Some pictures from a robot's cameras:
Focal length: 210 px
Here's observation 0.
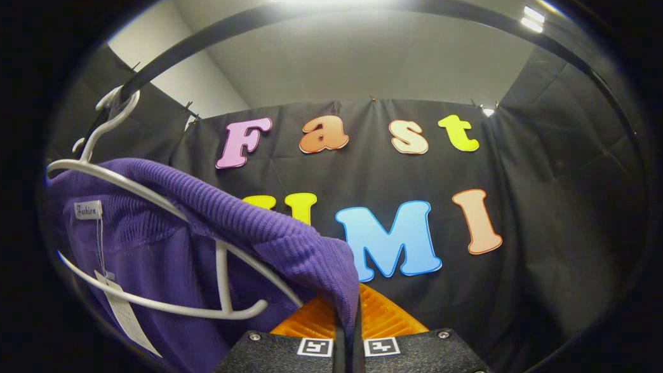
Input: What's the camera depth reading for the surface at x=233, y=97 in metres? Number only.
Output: 2.17
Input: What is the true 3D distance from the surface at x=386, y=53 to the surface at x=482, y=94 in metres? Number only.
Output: 1.53
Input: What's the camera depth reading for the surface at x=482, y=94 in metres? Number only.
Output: 1.96
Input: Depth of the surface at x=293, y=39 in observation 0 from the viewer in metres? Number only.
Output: 1.49
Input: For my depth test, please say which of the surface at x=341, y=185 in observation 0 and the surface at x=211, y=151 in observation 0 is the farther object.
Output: surface at x=211, y=151 in observation 0
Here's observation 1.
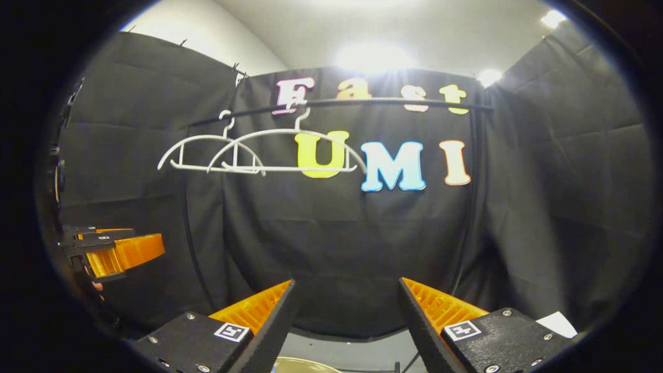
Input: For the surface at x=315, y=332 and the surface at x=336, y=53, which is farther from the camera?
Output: surface at x=336, y=53
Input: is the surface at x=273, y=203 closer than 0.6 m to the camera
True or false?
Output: False
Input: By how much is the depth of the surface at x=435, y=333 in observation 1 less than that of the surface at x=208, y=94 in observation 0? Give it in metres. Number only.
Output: 1.72
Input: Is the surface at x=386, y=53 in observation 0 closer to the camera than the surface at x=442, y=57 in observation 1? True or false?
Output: True
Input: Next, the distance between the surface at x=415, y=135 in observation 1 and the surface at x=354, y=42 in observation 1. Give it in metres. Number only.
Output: 2.07
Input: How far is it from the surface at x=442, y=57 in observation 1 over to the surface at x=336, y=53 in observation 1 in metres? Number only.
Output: 1.51
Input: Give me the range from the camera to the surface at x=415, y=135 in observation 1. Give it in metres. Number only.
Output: 1.04
